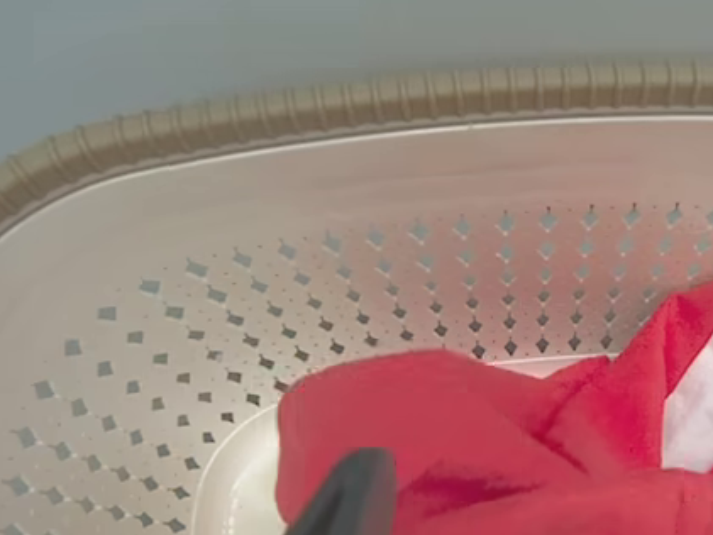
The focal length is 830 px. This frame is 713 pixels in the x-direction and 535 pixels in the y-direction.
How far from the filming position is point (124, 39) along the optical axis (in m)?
0.278

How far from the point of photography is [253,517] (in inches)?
11.32

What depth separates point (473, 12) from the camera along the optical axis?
0.255 metres

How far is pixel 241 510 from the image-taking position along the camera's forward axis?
0.289 metres
